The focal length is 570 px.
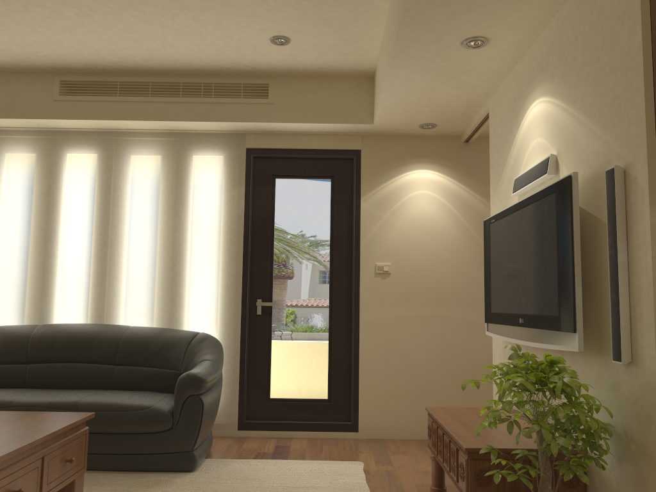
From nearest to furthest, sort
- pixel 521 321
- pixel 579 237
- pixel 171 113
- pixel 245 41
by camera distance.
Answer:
pixel 579 237 < pixel 521 321 < pixel 245 41 < pixel 171 113

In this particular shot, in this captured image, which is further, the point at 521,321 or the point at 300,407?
the point at 300,407

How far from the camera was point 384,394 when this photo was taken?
4777 millimetres

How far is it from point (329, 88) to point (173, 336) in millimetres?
2382

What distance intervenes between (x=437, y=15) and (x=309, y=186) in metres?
2.31

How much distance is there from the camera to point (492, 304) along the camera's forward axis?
354 centimetres

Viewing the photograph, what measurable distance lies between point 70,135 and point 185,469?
305cm

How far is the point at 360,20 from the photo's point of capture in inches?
149

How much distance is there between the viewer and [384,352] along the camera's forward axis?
4.81 meters

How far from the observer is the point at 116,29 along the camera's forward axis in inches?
156

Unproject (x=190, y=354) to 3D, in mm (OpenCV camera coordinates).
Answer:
(-1069, 845, 4420)

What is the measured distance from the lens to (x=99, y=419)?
3.71 metres

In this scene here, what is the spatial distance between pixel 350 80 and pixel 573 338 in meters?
3.06

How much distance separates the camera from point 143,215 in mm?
4914

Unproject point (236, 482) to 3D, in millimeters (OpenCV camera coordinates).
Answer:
(-567, 1466, 3527)

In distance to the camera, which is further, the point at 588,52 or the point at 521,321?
the point at 521,321

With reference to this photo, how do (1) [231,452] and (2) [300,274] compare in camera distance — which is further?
(2) [300,274]

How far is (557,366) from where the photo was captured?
2239mm

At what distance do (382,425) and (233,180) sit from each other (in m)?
2.44

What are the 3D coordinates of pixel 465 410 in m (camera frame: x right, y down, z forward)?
(0.81, 0.98, 3.36)

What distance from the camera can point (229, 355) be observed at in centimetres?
479

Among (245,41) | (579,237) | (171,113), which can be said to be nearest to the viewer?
(579,237)

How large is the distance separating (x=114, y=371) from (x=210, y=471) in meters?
1.18
